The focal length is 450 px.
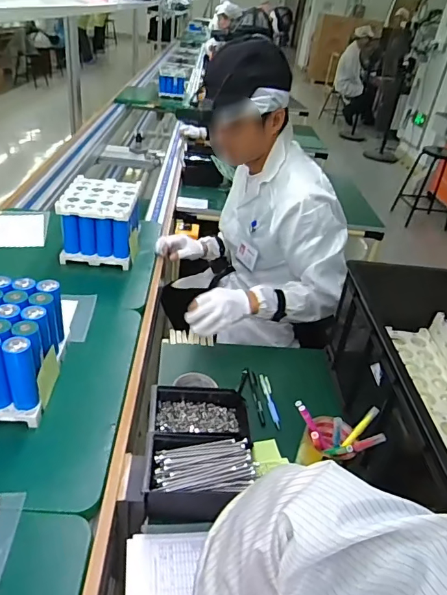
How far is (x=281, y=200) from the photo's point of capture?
105.2cm

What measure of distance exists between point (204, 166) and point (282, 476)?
1.79m

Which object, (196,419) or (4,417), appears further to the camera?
(196,419)

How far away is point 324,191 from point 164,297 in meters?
0.83

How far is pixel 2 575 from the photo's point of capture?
539 mm

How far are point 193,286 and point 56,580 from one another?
3.502 feet

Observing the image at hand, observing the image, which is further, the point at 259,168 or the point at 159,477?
the point at 259,168

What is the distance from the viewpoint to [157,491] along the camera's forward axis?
0.64 meters

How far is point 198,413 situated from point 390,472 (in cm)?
33.6

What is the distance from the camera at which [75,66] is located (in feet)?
7.50

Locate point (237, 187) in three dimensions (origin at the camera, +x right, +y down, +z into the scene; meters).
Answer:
(0.039, -0.304, 1.269)

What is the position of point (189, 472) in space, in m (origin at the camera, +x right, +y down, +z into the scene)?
(-0.051, 0.262, 0.671)

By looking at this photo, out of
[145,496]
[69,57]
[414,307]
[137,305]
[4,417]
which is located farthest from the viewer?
[69,57]

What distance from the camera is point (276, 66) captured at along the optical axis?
0.99m

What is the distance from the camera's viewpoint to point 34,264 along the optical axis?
117.6 cm

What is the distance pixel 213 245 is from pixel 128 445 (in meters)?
0.78

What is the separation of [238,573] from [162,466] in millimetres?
311

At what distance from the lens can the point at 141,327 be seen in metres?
1.00

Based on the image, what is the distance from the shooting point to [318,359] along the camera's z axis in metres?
1.01

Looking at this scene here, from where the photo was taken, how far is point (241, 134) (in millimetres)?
1033

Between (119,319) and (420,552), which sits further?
(119,319)

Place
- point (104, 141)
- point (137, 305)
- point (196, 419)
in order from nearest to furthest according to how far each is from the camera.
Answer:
point (196, 419) → point (137, 305) → point (104, 141)

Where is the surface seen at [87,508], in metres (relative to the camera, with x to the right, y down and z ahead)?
(-0.192, 0.297, 0.627)
